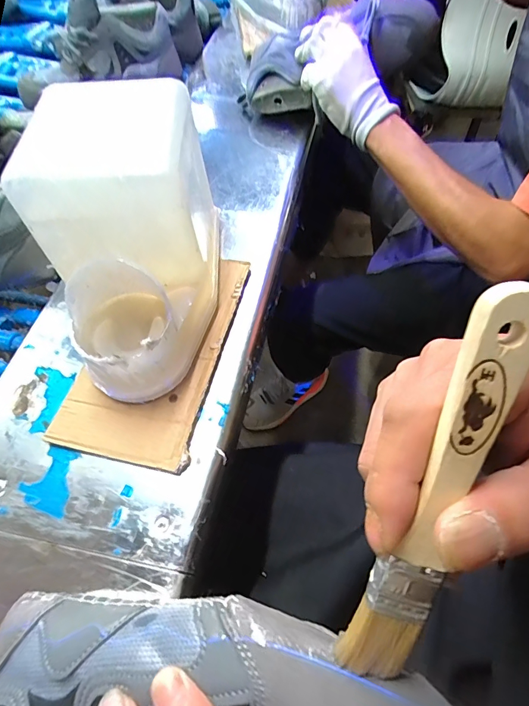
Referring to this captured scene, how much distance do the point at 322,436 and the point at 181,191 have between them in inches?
34.95

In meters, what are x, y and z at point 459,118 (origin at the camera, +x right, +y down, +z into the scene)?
(0.591, -0.708, 1.184)

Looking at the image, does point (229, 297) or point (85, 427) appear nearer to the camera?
point (85, 427)

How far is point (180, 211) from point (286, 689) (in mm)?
315

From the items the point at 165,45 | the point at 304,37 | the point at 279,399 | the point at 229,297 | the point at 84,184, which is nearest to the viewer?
the point at 84,184

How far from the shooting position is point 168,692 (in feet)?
0.54

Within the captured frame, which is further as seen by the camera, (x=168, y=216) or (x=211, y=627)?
(x=168, y=216)

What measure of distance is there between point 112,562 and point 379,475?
0.26m

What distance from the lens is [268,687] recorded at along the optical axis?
0.16 meters

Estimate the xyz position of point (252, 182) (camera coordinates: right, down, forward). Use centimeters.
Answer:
(-1.5, -23.3, 55.1)

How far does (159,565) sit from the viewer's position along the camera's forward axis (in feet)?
1.01

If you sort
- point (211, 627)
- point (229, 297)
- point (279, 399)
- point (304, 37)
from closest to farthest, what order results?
point (211, 627)
point (229, 297)
point (304, 37)
point (279, 399)

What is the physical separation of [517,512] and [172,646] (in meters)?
0.17

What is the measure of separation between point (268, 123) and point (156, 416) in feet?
1.65

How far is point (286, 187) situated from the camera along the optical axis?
0.54 metres

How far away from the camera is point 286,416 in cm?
108.5

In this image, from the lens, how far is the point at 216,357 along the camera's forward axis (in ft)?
1.30

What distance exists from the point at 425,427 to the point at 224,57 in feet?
2.81

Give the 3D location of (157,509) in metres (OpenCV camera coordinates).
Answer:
(-0.088, 0.129, 0.331)

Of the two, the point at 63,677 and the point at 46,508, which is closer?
the point at 63,677

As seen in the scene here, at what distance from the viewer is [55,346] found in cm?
42.2

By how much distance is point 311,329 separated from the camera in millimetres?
660

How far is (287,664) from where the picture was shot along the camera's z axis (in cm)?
16.6
